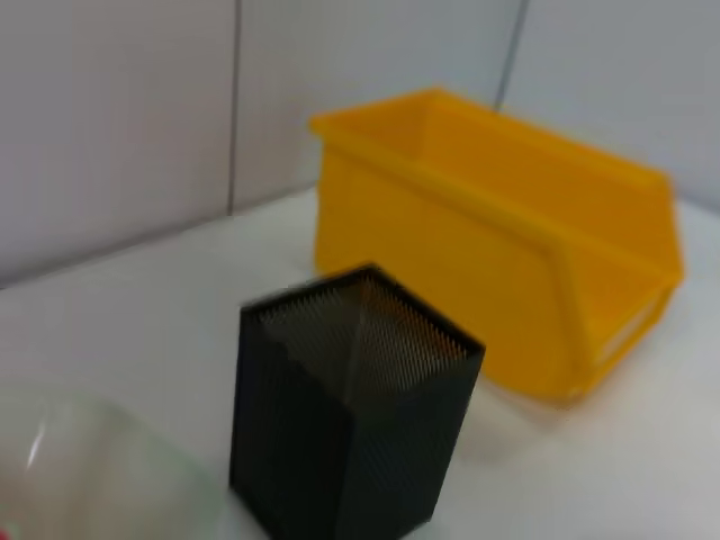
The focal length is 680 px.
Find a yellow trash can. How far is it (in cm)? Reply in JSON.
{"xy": [495, 241], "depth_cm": 37.8}
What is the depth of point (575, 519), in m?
0.351
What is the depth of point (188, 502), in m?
0.310
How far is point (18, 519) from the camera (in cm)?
29.8
